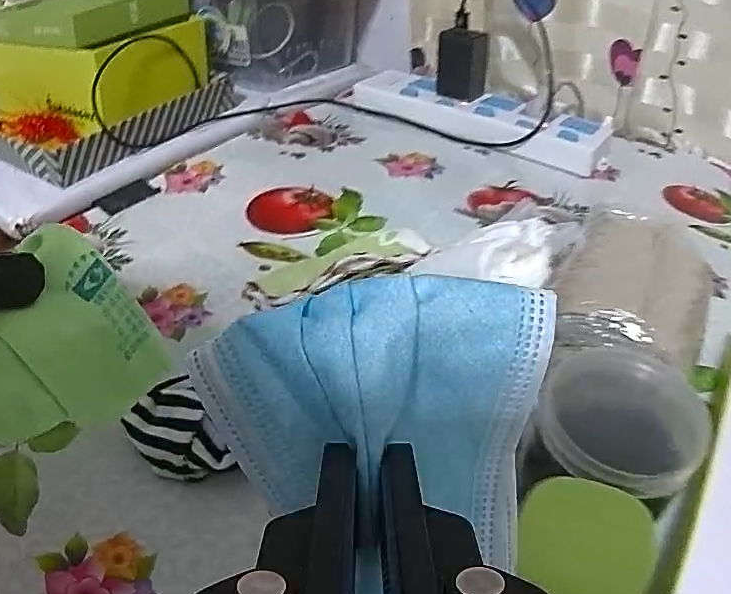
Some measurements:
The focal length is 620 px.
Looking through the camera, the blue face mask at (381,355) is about 131 millimetres away.
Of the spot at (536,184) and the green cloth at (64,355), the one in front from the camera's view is the green cloth at (64,355).
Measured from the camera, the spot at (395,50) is 743 millimetres away.
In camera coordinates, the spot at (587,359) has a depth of 241 millimetres.
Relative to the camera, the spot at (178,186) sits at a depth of 484 millimetres.
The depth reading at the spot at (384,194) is 471 millimetres.
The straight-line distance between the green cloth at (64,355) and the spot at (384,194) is 313 millimetres.
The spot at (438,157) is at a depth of 529 millimetres.
